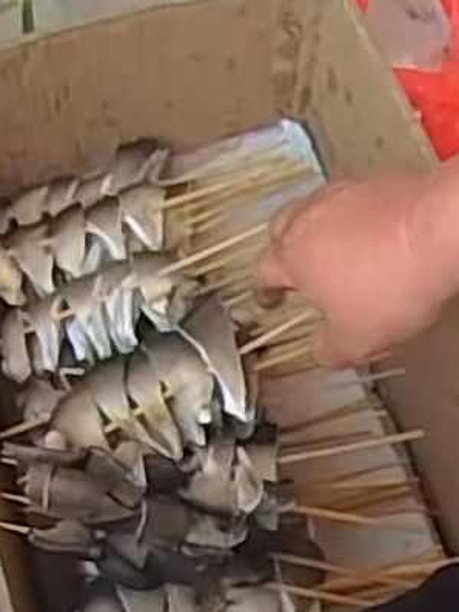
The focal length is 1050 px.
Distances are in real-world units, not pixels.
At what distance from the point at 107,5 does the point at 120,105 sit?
0.788 ft

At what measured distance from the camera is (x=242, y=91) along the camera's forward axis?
771 millimetres

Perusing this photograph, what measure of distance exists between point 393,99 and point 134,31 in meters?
0.17

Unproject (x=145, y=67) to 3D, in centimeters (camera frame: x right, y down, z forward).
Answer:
(-5.7, -15.8, 72.4)

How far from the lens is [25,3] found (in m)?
1.02

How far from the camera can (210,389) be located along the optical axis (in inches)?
22.27

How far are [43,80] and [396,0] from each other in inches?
16.52

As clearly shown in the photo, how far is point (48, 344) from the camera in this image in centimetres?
63.7

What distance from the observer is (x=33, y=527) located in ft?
1.70

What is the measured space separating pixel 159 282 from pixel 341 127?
0.19m

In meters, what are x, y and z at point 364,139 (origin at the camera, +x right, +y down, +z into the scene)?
(0.086, -0.106, 0.702)

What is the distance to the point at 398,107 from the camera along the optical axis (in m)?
0.65

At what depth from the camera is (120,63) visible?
0.71 metres

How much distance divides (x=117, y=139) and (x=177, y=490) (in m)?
0.33

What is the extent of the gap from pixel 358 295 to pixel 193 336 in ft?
0.39

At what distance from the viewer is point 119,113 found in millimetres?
749

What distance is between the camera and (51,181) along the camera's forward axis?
775 mm

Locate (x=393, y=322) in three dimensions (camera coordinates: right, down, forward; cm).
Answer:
(7.3, 0.8, 47.6)
